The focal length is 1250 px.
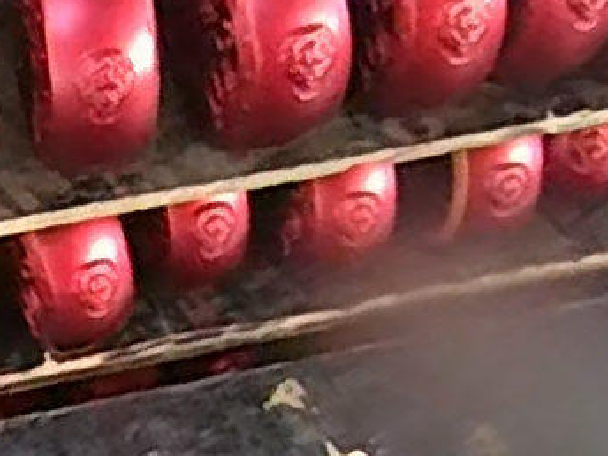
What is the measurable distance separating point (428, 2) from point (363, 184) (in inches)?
6.57

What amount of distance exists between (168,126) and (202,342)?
7.83 inches

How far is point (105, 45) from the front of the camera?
1.966 ft

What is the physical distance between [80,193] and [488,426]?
1.012ft

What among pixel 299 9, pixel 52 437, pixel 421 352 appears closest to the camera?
pixel 299 9

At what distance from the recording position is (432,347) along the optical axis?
85.1 centimetres

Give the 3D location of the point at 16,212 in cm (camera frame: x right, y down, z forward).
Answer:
(-15.2, -0.8, 65.6)

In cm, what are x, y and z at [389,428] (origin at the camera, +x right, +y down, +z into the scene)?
(5.1, 12.5, 79.9)

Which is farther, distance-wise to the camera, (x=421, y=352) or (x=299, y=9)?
(x=421, y=352)

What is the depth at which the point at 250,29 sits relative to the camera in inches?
24.14

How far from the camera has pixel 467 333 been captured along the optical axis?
0.868m

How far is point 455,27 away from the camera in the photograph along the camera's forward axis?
645mm

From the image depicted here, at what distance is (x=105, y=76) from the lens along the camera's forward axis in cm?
58.7

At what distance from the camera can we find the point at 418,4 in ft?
2.127

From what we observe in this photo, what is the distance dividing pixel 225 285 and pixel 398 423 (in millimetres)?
146

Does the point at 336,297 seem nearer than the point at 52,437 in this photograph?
No

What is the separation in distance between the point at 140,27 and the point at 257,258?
27.0cm

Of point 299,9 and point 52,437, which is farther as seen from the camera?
point 52,437

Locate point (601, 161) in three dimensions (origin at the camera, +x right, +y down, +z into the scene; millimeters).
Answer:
(190, -43, 867)

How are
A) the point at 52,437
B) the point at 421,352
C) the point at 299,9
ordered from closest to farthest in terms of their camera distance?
1. the point at 299,9
2. the point at 52,437
3. the point at 421,352

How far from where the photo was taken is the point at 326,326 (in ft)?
2.810

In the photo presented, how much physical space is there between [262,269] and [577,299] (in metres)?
0.215

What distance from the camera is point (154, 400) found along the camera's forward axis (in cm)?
77.6
